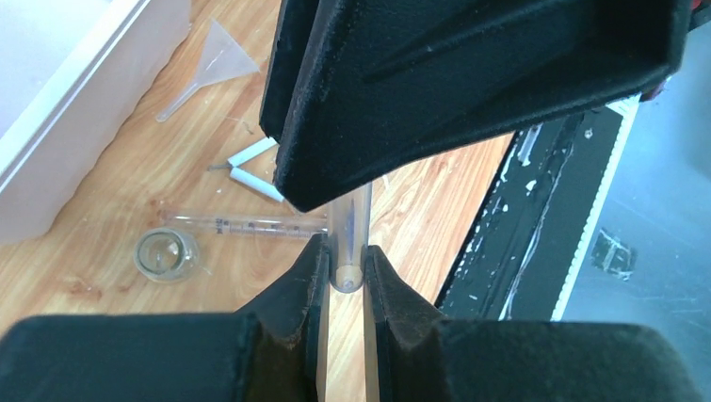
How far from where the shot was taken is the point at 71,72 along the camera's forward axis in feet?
0.745

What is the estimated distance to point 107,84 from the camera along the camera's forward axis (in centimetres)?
28.9

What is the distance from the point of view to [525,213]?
0.452m

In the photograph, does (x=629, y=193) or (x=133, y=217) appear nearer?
(x=133, y=217)

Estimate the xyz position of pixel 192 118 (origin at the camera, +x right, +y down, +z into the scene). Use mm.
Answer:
(-156, -79, 384)

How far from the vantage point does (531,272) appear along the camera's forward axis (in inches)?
17.25

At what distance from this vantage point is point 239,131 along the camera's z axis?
1.288 feet

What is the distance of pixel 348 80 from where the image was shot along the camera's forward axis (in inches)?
2.83

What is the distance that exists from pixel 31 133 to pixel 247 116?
200mm

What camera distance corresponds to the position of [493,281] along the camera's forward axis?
428 mm

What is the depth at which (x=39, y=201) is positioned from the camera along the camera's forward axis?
287mm

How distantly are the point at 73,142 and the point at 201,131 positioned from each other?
0.114 metres

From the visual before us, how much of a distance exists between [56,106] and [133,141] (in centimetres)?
14.8

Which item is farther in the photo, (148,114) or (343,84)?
(148,114)

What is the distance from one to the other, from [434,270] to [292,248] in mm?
146

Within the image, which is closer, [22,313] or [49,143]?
[49,143]

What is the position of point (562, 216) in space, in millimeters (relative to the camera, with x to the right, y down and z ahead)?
(234, 17, 461)
